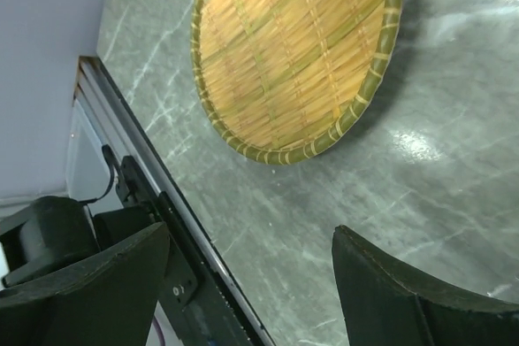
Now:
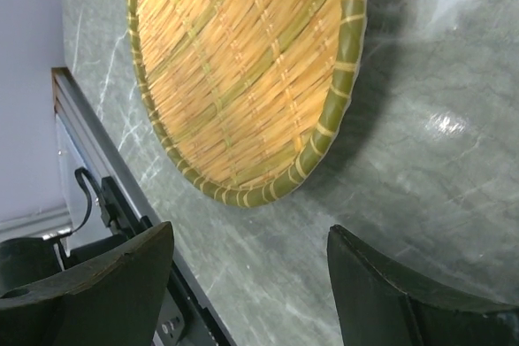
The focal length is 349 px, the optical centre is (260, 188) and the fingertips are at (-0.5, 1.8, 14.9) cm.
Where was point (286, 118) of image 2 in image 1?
[327, 95]
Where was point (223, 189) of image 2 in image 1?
[264, 152]
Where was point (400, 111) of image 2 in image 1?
[410, 93]
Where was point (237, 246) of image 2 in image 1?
[261, 207]
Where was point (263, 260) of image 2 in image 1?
[286, 216]
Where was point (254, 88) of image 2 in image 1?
[300, 74]
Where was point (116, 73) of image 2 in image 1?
[157, 62]
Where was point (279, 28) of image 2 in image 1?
[329, 31]
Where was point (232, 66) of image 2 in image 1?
[282, 58]
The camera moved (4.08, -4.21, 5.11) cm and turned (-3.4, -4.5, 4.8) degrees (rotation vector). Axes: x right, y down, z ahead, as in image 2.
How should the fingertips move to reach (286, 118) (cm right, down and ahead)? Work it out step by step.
In image 1: (327, 95)
Lens distortion: small
Corrected for the turn = (327, 95) rotated by (3.4, 4.5, -4.8) degrees = (348, 64)
Shift in x = 348 - 286 = 62 px
Pixels from centre = 348 - 260 = 88 px
Depth = (focal length × move right - pixels from centre × move ahead) / shift = (349 × 4.08 - 88 × 5.11) / 62 = (1423.92 - 449.68) / 62 = 974.24 / 62 = 15.7 cm
Right of the camera = (x - centre x) × depth / focal length = (286 - 260) × 15.7 / 349 = 1.2 cm
Down from the camera = (y - centre y) × depth / focal length = (118 - 188) × 15.7 / 349 = -3.1 cm
From the fingertips = (right, down, depth) - fingertips = (1.2, -3.1, 15.7) - (-0.5, 1.8, 14.9) = (1.7, -4.9, 0.8) cm
Is that point where the fingertips would close? no
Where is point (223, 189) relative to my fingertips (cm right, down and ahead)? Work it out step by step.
In image 1: (264, 152)
Lens distortion: small
Corrected for the turn = (264, 152) rotated by (3.4, 4.5, -4.8) degrees = (288, 129)
Shift in x = 288 - 223 = 65 px
Pixels from centre = 288 - 260 = 28 px
Depth = (focal length × move right - pixels from centre × move ahead) / shift = (349 × 4.08 - 28 × 5.11) / 65 = (1423.92 - 143.08) / 65 = 1280.84 / 65 = 19.7 cm
Right of the camera = (x - centre x) × depth / focal length = (223 - 260) × 19.7 / 349 = -2.1 cm
Down from the camera = (y - centre y) × depth / focal length = (189 - 188) × 19.7 / 349 = 0.1 cm
From the fingertips = (right, down, depth) - fingertips = (-2.1, 0.1, 19.7) - (-0.5, 1.8, 14.9) = (-1.6, -1.7, 4.8) cm
Is that point where the fingertips would close? no
